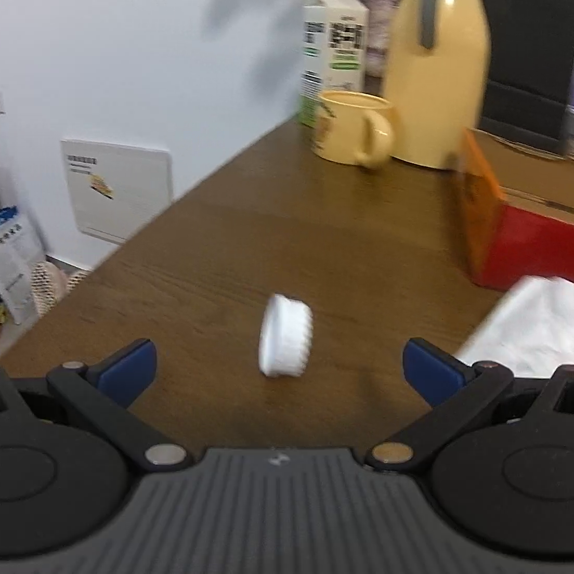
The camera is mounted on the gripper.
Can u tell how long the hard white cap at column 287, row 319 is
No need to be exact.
Measured along its longest side, the hard white cap at column 287, row 319 is about 4 cm.
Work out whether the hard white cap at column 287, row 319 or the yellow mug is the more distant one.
From the camera's viewpoint, the farther of the hard white cap at column 287, row 319 and the yellow mug is the yellow mug.
